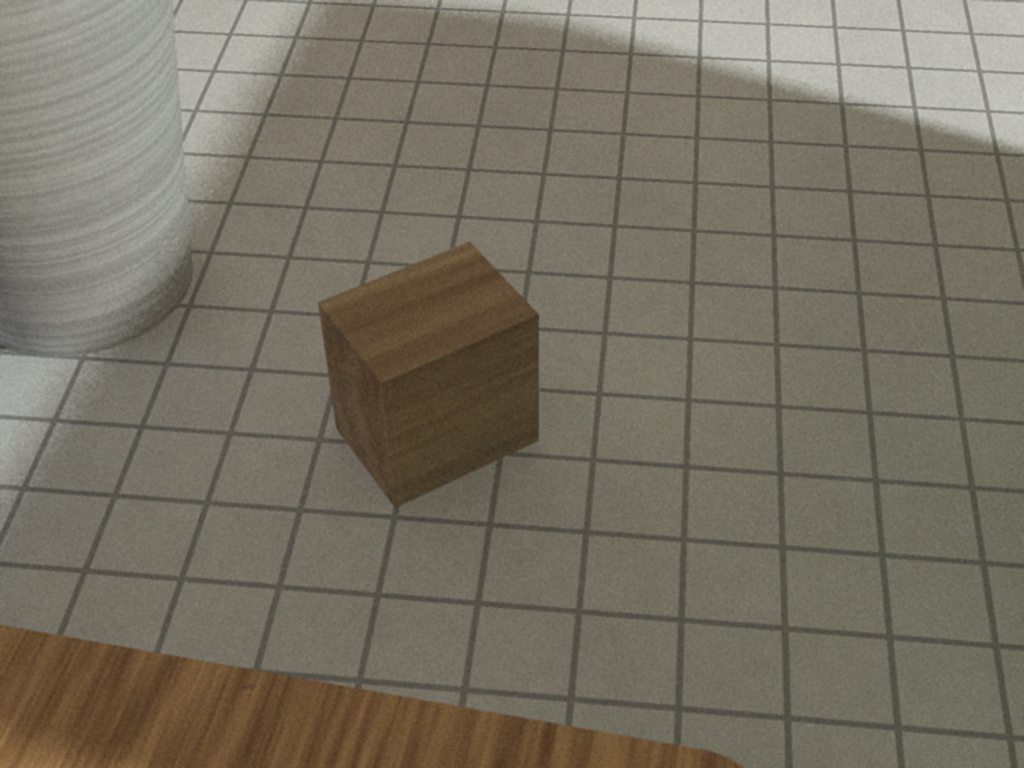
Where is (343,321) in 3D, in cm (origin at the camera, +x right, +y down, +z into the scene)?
(-3.2, -1.2, 27.5)

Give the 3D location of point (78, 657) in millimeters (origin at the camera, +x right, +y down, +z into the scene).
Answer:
(-79, 50, 264)

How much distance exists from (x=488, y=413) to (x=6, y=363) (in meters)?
0.112

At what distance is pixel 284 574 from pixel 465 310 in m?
0.061

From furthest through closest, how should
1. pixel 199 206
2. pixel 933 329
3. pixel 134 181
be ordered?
pixel 199 206, pixel 933 329, pixel 134 181

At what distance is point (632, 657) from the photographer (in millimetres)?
263

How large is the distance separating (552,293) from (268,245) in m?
0.070

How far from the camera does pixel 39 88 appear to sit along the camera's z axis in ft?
0.869

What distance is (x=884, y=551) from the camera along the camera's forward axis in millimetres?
279

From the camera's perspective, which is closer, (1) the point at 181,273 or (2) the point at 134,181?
(2) the point at 134,181

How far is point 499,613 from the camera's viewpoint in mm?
270

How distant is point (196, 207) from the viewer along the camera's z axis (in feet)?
1.172

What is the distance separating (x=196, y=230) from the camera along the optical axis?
1.151 ft

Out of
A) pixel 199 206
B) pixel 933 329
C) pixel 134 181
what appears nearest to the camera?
pixel 134 181

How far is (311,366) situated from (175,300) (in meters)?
0.038

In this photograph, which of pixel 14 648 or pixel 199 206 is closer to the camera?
pixel 14 648

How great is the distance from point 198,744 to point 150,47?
132 millimetres

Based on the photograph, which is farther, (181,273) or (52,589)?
(181,273)

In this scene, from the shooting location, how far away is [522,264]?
0.341 m

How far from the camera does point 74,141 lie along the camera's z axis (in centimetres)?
27.7

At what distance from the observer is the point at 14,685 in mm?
260

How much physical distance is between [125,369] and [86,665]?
0.077 m

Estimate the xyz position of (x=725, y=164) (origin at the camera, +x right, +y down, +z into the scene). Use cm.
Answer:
(5.4, -5.6, 36.7)
